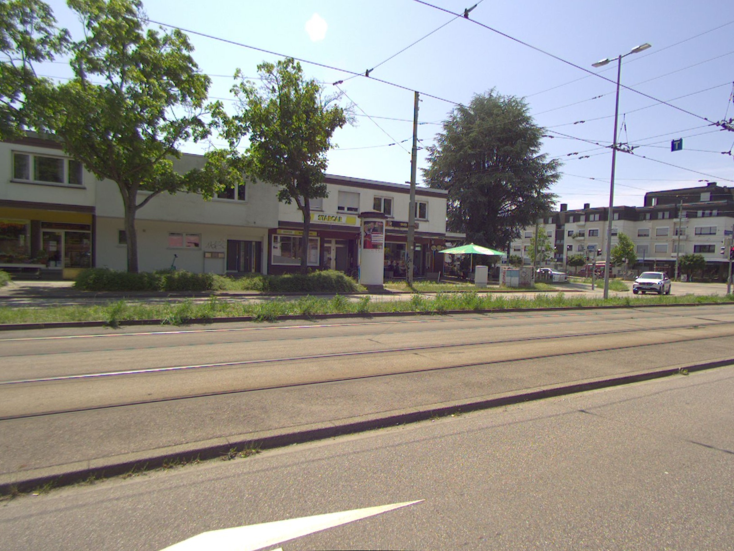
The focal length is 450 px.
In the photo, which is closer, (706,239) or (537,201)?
(537,201)

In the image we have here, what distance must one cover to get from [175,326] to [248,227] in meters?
21.5

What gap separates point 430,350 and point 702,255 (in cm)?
8251

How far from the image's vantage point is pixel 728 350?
890 centimetres

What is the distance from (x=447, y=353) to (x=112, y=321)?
22.0ft

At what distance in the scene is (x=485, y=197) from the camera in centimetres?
4683

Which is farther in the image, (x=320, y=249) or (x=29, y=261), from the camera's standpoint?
(x=320, y=249)

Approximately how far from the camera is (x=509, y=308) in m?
15.2

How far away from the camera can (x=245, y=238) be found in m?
30.4

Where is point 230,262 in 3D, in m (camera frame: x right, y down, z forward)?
(-9.10, -0.80, 29.92)

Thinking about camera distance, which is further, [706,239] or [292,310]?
[706,239]

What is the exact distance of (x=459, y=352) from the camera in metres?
7.69

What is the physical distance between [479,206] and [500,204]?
2642 millimetres

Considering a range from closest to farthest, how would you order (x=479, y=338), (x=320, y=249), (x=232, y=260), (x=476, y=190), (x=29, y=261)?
(x=479, y=338) → (x=29, y=261) → (x=232, y=260) → (x=320, y=249) → (x=476, y=190)

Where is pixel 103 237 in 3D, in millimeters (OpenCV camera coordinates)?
(-15027, -2087, 25702)

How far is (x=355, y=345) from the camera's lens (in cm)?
804

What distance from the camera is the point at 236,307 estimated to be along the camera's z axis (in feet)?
36.5

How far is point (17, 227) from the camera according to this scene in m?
29.2

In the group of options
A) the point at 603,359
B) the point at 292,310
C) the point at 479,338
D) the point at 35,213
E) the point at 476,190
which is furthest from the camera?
the point at 476,190

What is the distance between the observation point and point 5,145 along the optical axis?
860 inches

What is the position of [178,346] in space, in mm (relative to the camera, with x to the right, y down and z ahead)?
(-3033, 1099, 7248)

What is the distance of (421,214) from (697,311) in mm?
23592

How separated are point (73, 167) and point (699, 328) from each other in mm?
27835
